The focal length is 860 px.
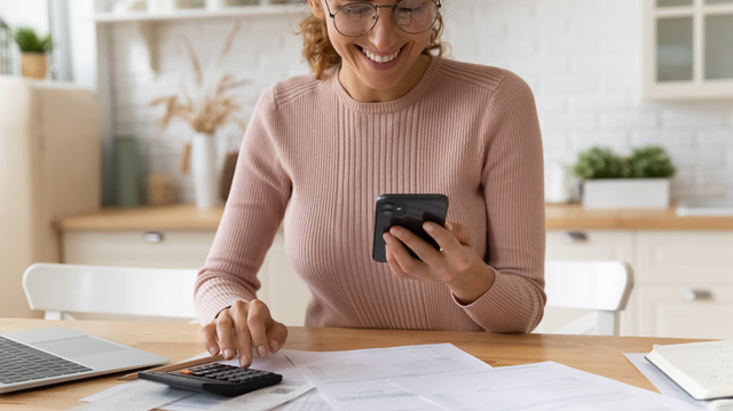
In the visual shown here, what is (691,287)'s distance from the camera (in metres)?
2.87

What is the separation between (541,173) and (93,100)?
8.59 feet

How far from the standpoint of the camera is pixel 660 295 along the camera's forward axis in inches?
114

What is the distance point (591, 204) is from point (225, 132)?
159 cm

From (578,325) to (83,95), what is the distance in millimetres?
2573

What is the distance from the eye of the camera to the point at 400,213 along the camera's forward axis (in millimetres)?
1171

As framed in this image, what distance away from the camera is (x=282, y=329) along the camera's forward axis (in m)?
1.29

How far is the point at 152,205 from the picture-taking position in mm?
3802

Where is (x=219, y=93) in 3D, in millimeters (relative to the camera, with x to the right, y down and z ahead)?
(-628, -479, 3659)

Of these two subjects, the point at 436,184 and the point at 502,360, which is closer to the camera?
the point at 502,360

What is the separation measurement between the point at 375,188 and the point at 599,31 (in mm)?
2134

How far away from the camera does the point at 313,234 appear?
1601mm

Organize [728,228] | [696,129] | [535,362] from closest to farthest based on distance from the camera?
[535,362] → [728,228] → [696,129]

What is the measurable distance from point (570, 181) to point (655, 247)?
63cm

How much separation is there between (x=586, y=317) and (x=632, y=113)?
196cm

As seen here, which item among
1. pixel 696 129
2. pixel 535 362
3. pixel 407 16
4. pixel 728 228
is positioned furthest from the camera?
pixel 696 129

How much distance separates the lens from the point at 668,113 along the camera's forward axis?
11.2 feet

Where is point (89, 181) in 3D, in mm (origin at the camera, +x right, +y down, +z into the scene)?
(-1168, -102, 3605)

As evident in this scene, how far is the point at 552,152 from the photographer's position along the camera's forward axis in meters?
3.54

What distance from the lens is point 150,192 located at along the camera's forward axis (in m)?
3.80

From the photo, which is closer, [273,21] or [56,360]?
[56,360]

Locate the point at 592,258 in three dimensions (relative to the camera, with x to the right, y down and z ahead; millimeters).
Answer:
(759, 177, 2919)

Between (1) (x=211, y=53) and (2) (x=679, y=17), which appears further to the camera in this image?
(1) (x=211, y=53)
